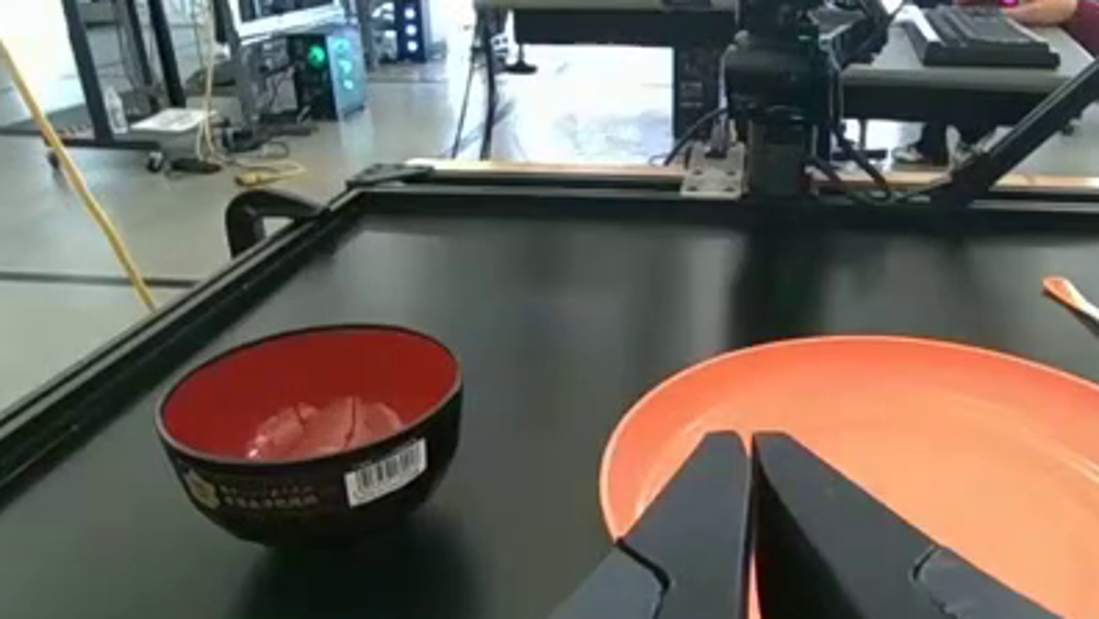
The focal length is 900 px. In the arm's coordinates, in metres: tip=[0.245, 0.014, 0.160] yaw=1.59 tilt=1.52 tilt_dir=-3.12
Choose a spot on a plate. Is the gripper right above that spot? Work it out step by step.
Plate: pixel (942, 495)
Spot straight below the gripper: below the picture
Error right in the picture ≈ 0.106 m
Error up in the picture ≈ 0.234 m
Picture right, in the arm's axes = (cos(yaw), sin(yaw)) = (cos(1.59), sin(1.59)) = (-0.019, 1.000)
Picture up, in the arm's axes = (-sin(yaw), cos(yaw)) = (-1.000, -0.019)
Move = error right · picture right + error up · picture up = 0.106 · (-0.019, 1.000) + 0.234 · (-1.000, -0.019) = (-0.236, 0.102) m
Goal = tip + move = (0.245, 0.014) + (-0.236, 0.102) = (0.009, 0.116) m
Distance to move = √((-0.236)² + 0.102²) = 0.257 m
Lined up (within 0.02 m)? 0.257 ≥ 0.02, so no
